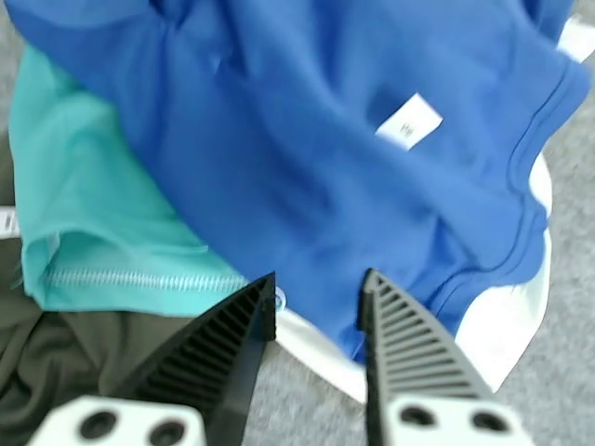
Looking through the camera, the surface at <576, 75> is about 8.5 in away.
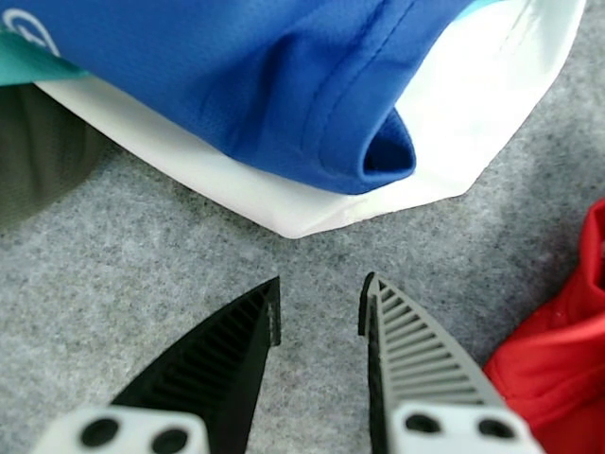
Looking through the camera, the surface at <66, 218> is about 5.1 in away.
